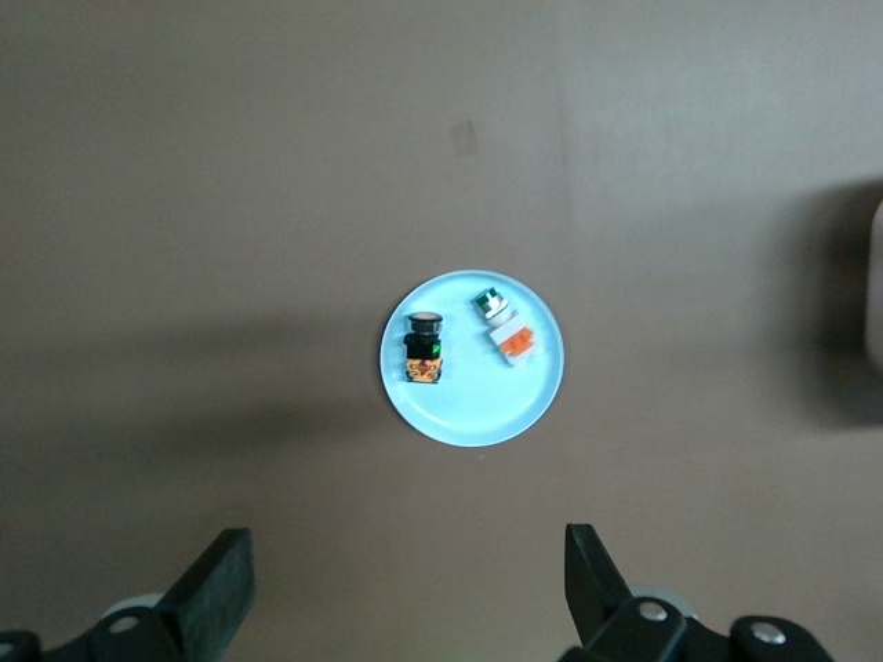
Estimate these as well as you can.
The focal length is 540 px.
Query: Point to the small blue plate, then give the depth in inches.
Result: (x=472, y=414), 22 inches
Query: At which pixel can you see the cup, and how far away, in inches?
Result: Not found
